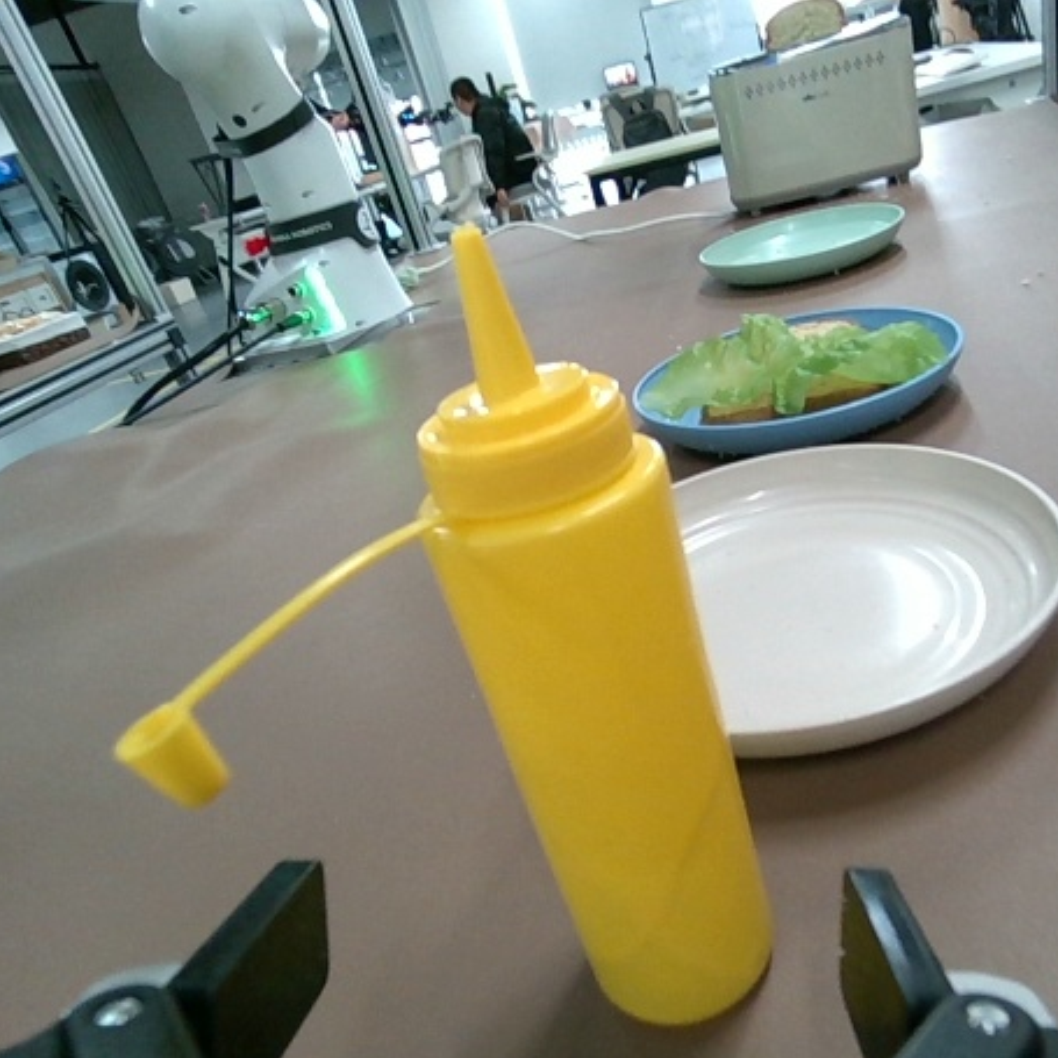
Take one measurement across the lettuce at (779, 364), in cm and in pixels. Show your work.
Real size: about 15.4 cm
Opposite edges: (667, 367), (937, 361)
Size in pixels = sqrt((937 - 667)^2 + (367 - 361)^2) = 270 px
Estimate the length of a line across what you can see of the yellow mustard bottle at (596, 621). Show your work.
Real size: about 4.3 cm
Opposite edges: (468, 651), (690, 600)
Size in pixels = sqrt((690 - 468)^2 + (651 - 600)^2) = 228 px
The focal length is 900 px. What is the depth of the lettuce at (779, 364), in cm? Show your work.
Distance = focal length * real size / size in pixels = 900 * 15.4 / 270 = 51.3 cm
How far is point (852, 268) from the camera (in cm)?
81.7
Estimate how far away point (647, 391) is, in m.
0.547
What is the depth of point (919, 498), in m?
0.385
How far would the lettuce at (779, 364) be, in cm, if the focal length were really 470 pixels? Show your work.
Distance = focal length * real size / size in pixels = 470 * 15.4 / 270 = 26.8 cm
